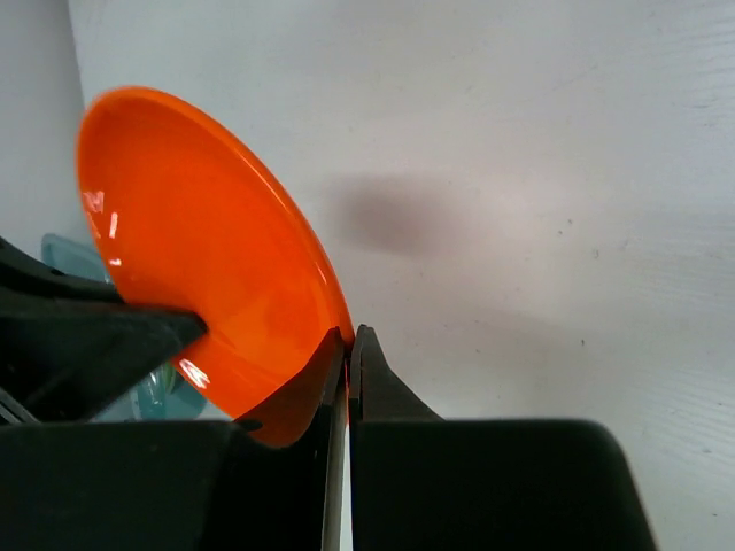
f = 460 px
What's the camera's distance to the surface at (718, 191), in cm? Approx. 17.0 cm.
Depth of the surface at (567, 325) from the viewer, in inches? Approx. 8.6 in.
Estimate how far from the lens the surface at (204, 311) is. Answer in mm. Approx. 219 mm.
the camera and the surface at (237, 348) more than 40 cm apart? No.
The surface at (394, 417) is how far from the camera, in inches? Approx. 3.0 in.
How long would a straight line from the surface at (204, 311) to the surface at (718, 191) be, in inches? Approx. 8.8 in.
